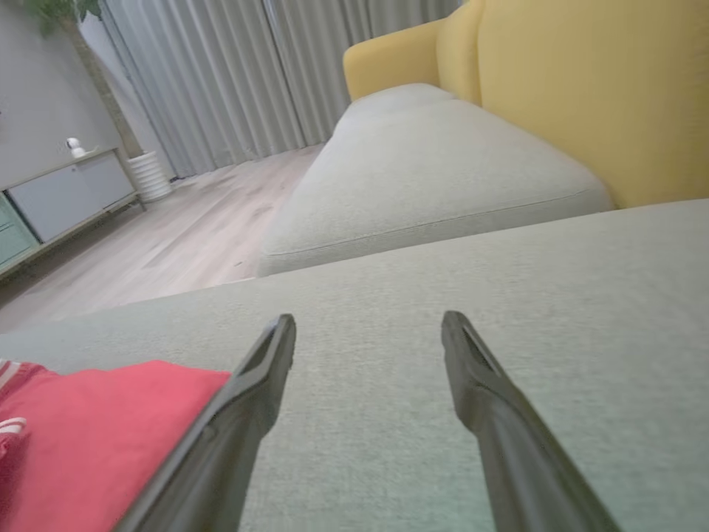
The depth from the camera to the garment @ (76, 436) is 7.5 in.
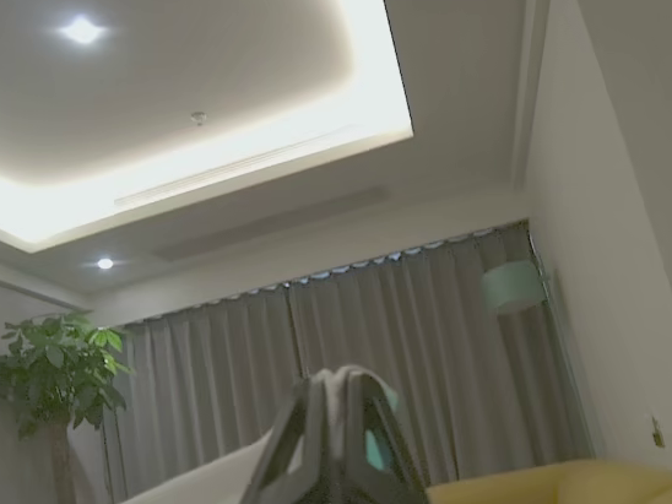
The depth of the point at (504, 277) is 118.6 in.
